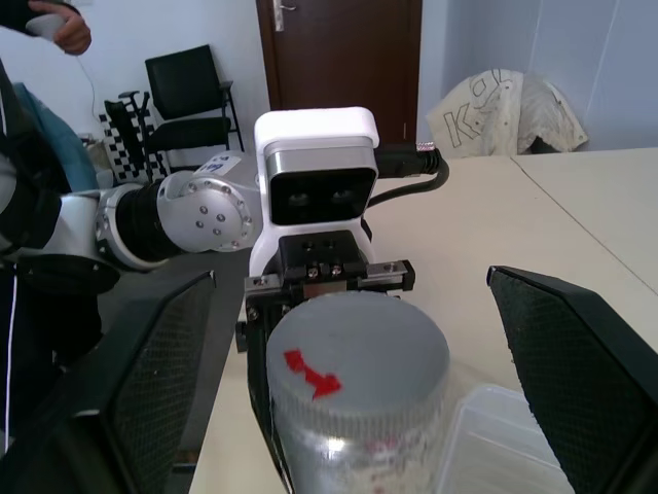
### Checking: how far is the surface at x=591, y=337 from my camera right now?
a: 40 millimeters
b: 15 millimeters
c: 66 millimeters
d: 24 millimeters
c: 66 millimeters

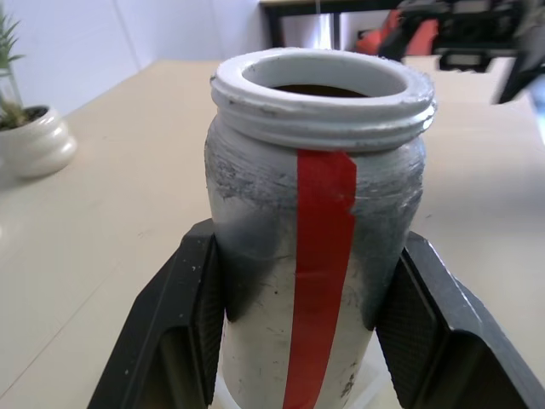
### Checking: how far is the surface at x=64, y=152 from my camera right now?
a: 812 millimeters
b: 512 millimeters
b: 512 millimeters

